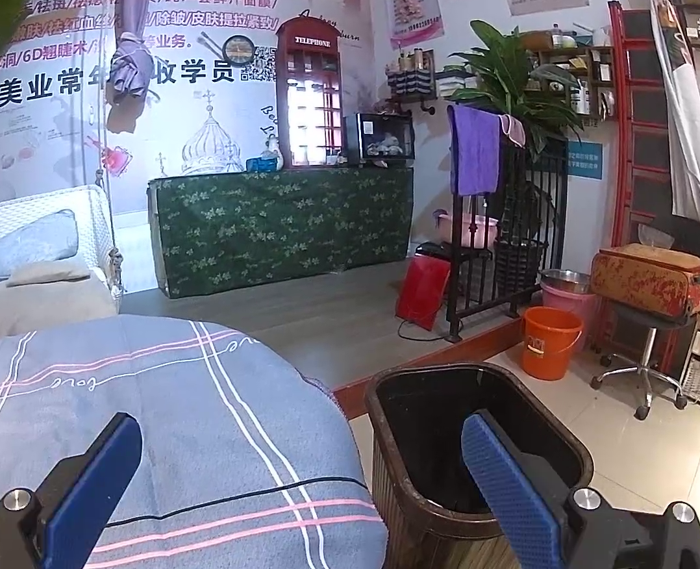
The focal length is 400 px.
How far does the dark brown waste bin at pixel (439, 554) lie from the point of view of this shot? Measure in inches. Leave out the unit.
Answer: 11
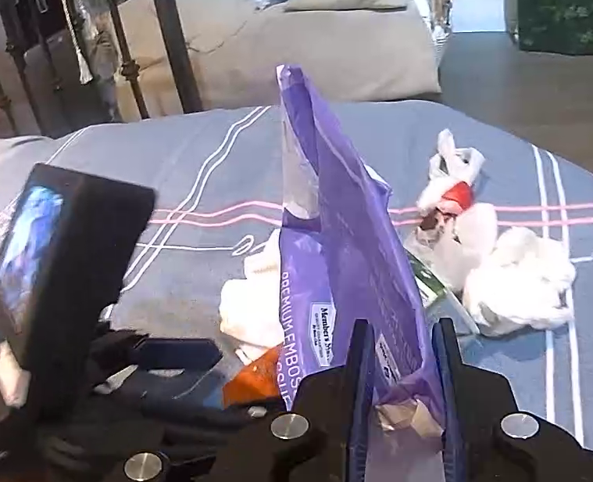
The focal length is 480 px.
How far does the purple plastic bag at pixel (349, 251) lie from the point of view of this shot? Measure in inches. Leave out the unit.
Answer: 5
